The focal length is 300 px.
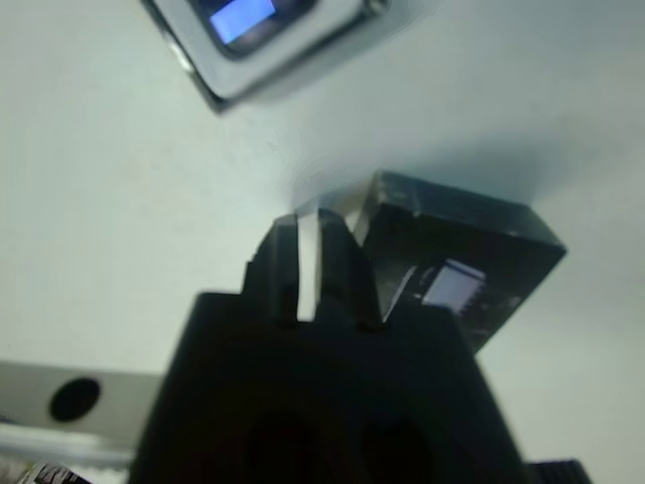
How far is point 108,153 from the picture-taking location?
0.121 m

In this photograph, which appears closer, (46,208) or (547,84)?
(547,84)

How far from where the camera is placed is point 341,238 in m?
0.086

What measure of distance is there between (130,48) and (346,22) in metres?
0.076

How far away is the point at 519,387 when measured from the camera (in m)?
0.155

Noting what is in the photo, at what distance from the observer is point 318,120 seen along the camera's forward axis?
0.098 meters

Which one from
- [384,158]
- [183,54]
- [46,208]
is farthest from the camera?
[46,208]

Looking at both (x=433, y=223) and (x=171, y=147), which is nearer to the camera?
(x=433, y=223)

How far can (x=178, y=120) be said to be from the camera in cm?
10.8

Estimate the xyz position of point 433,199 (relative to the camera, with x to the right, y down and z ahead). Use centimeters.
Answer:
(3.8, -1.3, 8.7)

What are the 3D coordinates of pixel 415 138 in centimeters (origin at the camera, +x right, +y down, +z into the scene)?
(3.6, -3.4, 9.6)

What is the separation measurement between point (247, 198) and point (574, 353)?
6.45 inches

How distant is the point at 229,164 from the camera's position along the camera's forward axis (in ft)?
0.373

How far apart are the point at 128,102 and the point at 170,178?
0.030m

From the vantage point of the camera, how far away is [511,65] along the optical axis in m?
0.081

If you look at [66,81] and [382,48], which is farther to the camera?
[66,81]

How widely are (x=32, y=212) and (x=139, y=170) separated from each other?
0.074 m

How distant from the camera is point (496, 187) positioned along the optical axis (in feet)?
0.324

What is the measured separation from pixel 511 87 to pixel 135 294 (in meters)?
0.192

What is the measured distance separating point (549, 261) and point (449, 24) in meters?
0.068

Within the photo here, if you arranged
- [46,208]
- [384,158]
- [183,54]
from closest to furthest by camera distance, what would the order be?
[183,54]
[384,158]
[46,208]

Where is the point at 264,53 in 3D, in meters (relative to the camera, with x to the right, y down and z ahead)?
(-0.010, -0.045, 0.071)

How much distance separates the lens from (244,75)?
7.4 centimetres
